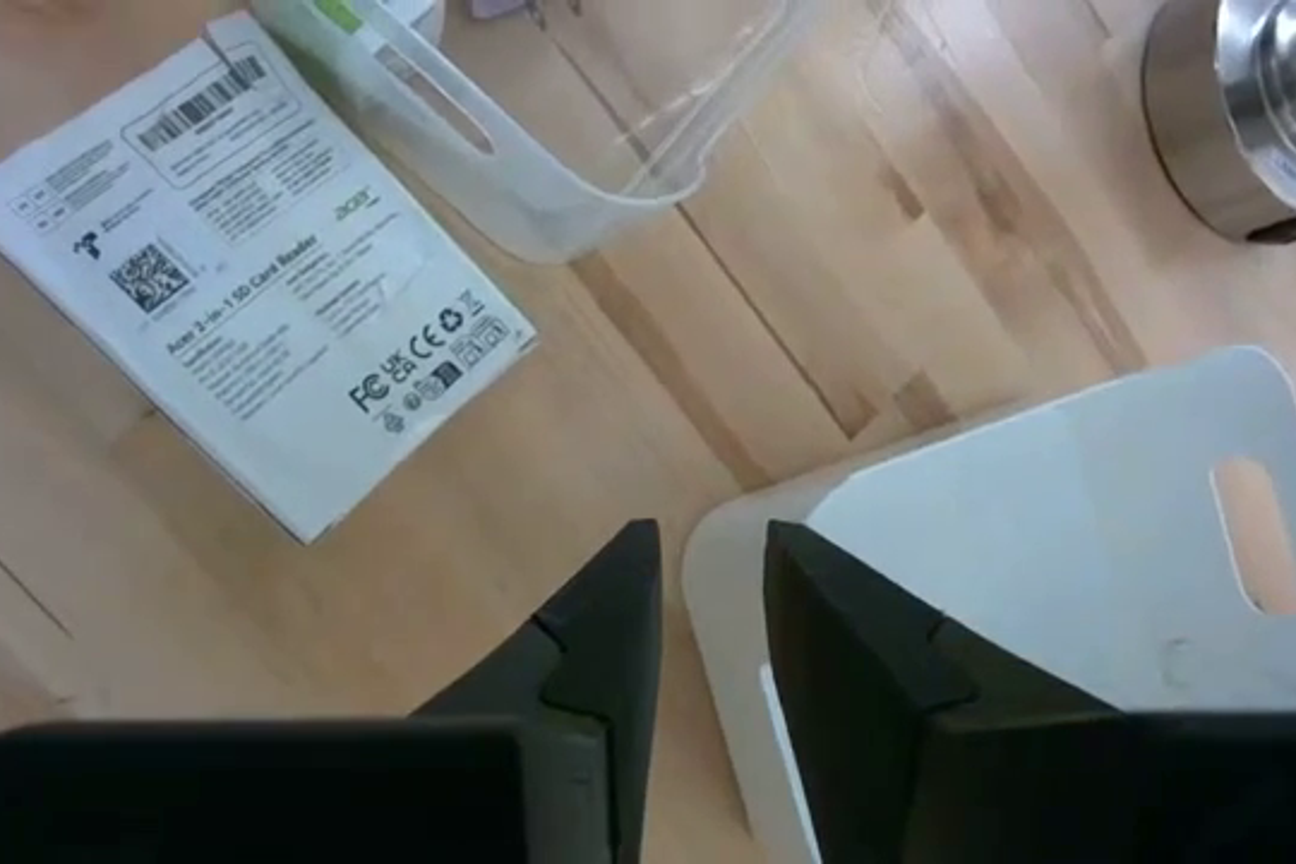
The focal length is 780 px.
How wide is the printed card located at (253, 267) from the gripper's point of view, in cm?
11 cm, roughly.

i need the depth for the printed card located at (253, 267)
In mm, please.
That's 199 mm.

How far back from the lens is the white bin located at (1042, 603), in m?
Roughly 0.29 m from the viewpoint.

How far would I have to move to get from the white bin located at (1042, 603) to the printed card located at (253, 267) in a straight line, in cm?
Roughly 28 cm in a straight line.

